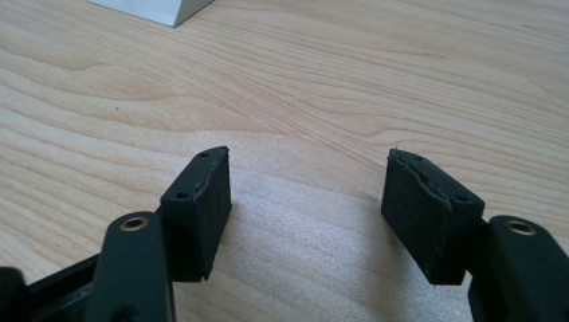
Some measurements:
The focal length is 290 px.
Prompt: Can you tell me which is farther away, the spot at pixel 201,306 or the spot at pixel 495,150?
[A] the spot at pixel 201,306 [B] the spot at pixel 495,150
Response: B

Prompt: Find the depth of the spot at pixel 57,19.
[A] 0.060m [B] 0.105m [C] 0.184m
Response: C

Prompt: Give the depth of the spot at pixel 136,116 relative to the camera.
[A] 0.133m [B] 0.195m [C] 0.418m [D] 0.285m
Response: A

Prompt: Say the depth of the spot at pixel 357,235.
[A] 0.218m [B] 0.100m
Response: B

Prompt: From where this photo was taken, how far away is the spot at pixel 177,121?
[A] 0.131m [B] 0.067m
Response: A

Prompt: what depth is the spot at pixel 460,149 at
[A] 0.124m [B] 0.317m [C] 0.199m [D] 0.506m
Response: A

Prompt: What is the distance between the spot at pixel 177,121 and the spot at pixel 460,149, measured point to point?
[A] 0.125m [B] 0.086m
Response: A

